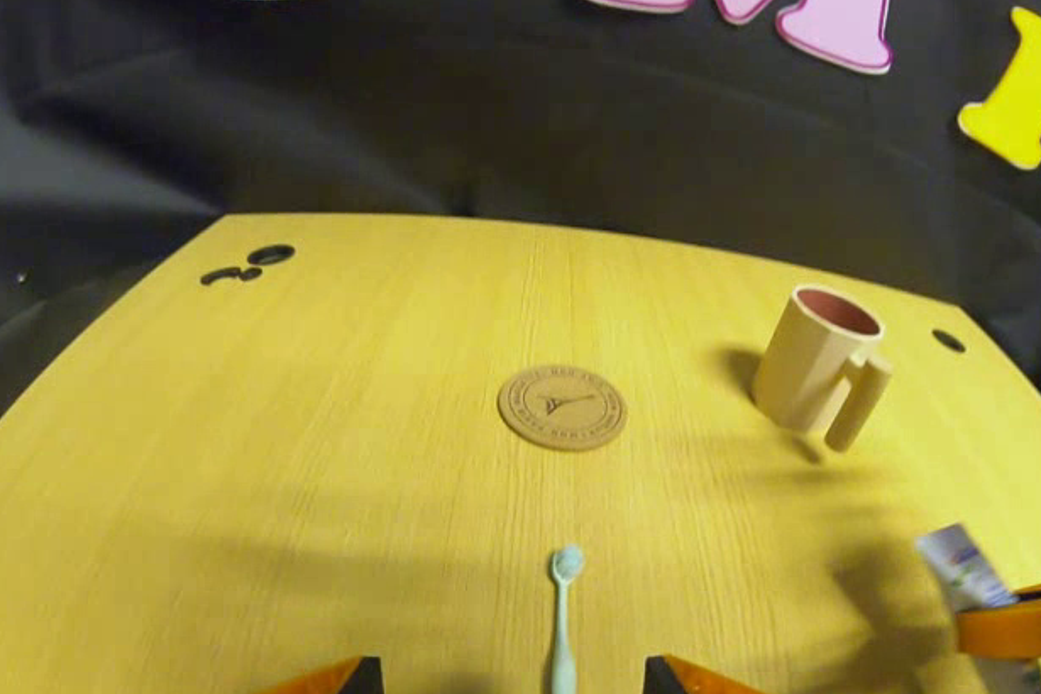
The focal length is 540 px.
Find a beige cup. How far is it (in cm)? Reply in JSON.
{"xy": [826, 341], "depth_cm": 32.4}
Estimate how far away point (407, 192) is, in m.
0.564
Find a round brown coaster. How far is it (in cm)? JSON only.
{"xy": [562, 408], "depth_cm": 35.9}
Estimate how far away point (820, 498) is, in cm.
32.4
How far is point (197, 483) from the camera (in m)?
0.274
